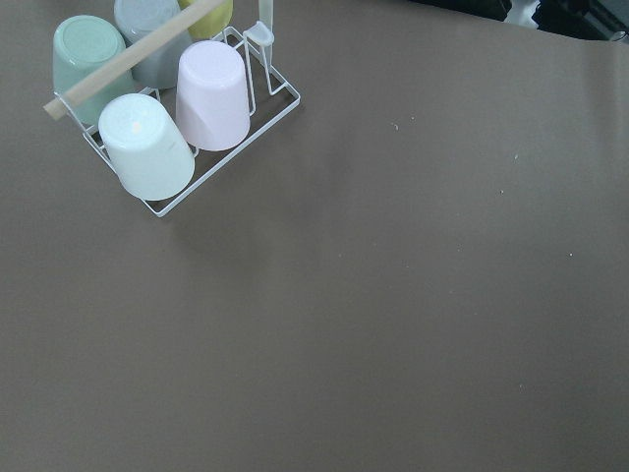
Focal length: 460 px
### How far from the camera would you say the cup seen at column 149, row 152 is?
about 39.2 cm

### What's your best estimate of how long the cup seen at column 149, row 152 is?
about 10.3 cm

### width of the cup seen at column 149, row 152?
about 6.5 cm

